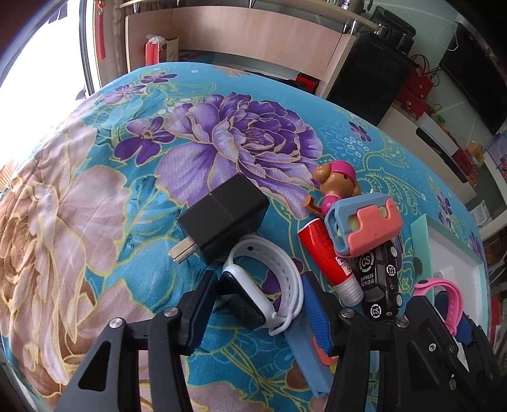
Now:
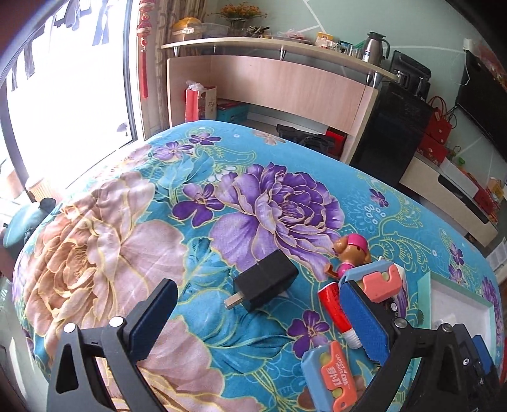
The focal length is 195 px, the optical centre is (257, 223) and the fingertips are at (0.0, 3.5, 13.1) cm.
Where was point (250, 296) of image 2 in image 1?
[202, 241]
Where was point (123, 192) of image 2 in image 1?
[64, 146]
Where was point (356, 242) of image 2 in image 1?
[343, 169]
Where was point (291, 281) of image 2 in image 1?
[260, 218]
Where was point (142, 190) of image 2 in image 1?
[83, 137]
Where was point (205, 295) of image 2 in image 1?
[149, 247]
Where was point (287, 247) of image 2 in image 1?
[254, 177]
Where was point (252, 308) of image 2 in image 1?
[211, 259]
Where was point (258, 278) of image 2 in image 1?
[212, 214]
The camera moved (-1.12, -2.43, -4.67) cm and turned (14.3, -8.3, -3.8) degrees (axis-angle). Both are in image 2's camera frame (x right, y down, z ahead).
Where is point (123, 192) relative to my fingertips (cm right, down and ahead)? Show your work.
Same point in image 1: (64, 146)
Lens distortion: too large to triangulate
Depth ≈ 23.0 cm
Right of the camera ≈ -19.2 cm
Down from the camera ≈ -4.4 cm
Offset = (right, down, depth) - fingertips = (-19.2, -4.4, 23.0) - (0.0, 3.5, 13.1) = (-19.2, -7.9, 9.9) cm
Would closing now pinch that exact spot? no
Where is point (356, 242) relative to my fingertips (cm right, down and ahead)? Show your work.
Same point in image 1: (343, 169)
Lens distortion: too large to triangulate
Depth ≈ 19.7 cm
Right of the camera ≈ 11.1 cm
Down from the camera ≈ 2.1 cm
Offset = (right, down, depth) - fingertips = (11.1, 2.1, 19.7) - (0.0, 3.5, 13.1) = (11.1, -1.4, 6.6) cm
Would closing now pinch that exact spot? no
